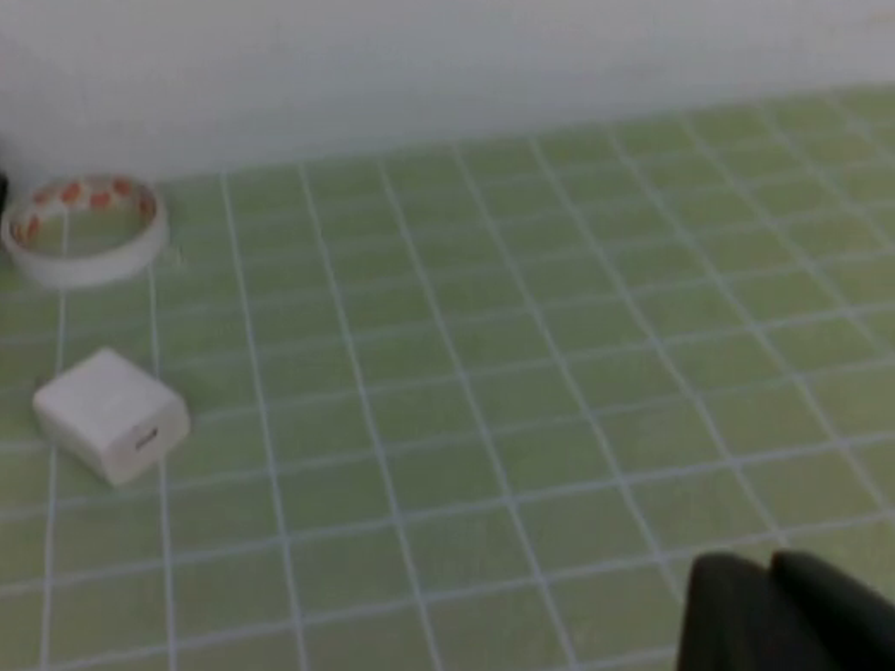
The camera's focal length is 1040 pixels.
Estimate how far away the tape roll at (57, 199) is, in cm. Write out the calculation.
Real size ≈ 8.9 cm
Edge pixels: (3, 245), (165, 219)
Size in pixels = sqrt((165 - 3)^2 + (245 - 219)^2) = 164 px
Distance = focal length * real size / size in pixels = 1040 * 8.9 / 164 = 56.4 cm
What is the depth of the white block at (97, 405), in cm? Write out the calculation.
Real size ≈ 6.0 cm
Edge pixels: (58, 376), (163, 453)
Size in pixels = sqrt((163 - 58)^2 + (453 - 376)^2) = 130 px
Distance = focal length * real size / size in pixels = 1040 * 6.0 / 130 = 48.0 cm
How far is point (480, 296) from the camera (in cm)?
55.0
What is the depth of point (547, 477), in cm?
45.3
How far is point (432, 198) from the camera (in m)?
0.622
